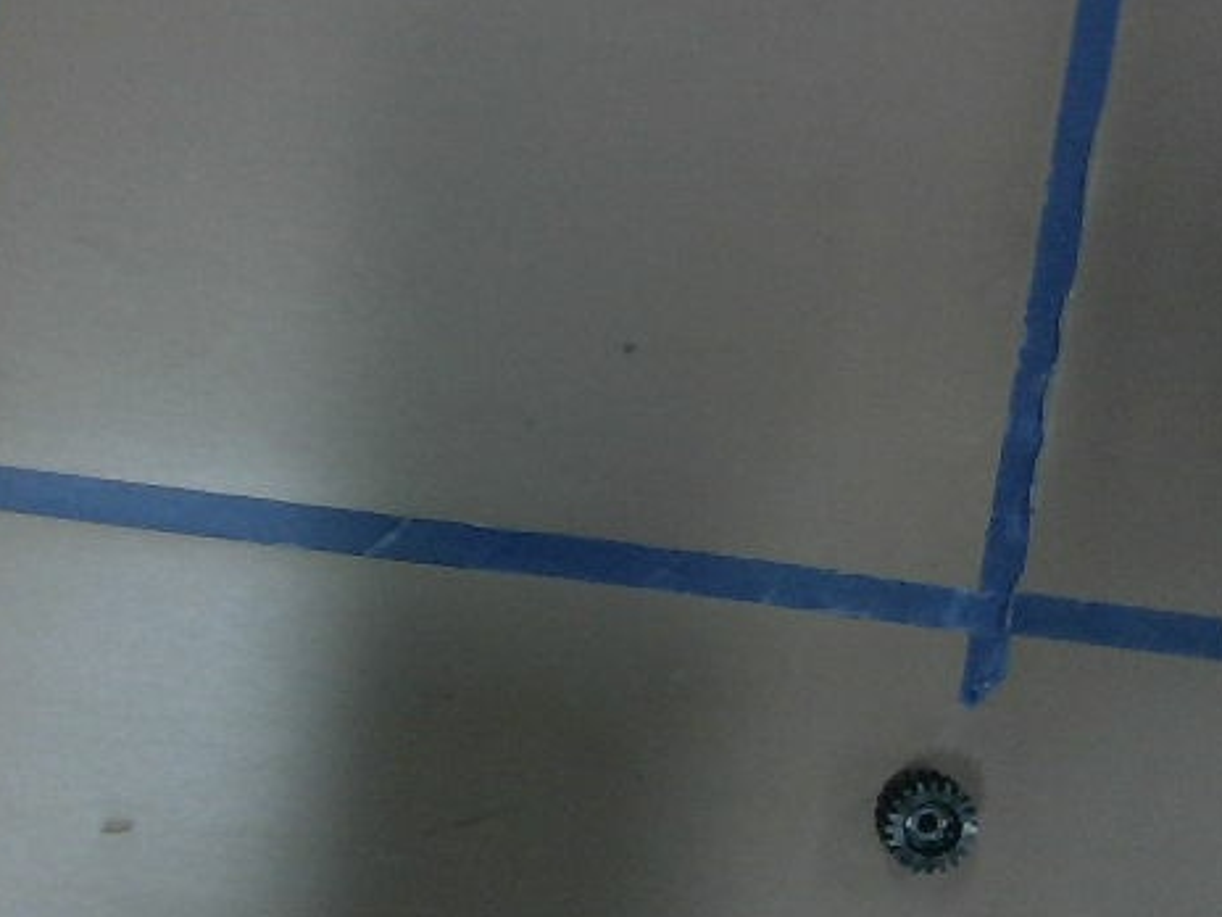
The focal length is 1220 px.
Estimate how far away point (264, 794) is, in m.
0.280
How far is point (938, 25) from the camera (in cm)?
27.2
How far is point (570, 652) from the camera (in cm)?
28.0
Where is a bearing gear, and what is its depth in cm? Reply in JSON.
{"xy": [925, 812], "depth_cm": 28.2}
